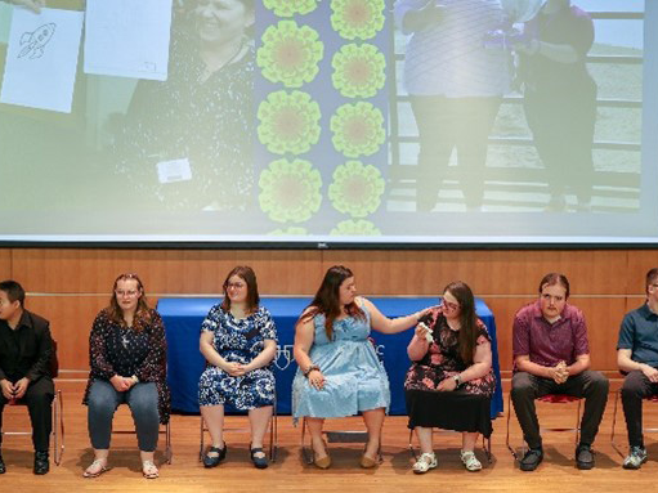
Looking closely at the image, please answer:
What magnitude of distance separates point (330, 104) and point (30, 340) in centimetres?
255

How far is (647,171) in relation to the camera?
7.80 meters

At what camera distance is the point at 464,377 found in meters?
6.04

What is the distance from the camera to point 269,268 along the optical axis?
7731mm

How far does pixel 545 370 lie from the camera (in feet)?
20.3

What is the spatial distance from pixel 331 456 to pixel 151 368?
1061mm

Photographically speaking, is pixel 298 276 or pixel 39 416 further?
pixel 298 276

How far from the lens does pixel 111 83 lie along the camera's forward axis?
7621 mm

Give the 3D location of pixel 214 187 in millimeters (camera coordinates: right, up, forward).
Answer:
(-732, 378, 7657)

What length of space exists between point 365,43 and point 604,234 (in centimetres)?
200

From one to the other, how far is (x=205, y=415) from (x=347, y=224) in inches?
77.4

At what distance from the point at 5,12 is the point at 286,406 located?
3049mm

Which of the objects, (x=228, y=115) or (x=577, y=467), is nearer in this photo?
(x=577, y=467)

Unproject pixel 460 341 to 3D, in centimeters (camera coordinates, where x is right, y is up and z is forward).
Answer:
(67, -49, 609)

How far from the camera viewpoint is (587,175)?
25.5 feet

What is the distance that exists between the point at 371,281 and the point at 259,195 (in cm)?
92

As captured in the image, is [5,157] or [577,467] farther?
[5,157]

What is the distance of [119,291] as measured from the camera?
6137mm

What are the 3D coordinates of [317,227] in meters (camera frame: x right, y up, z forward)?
(-0.07, 0.12, 7.70)

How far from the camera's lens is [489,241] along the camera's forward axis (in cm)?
775

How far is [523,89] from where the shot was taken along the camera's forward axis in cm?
768
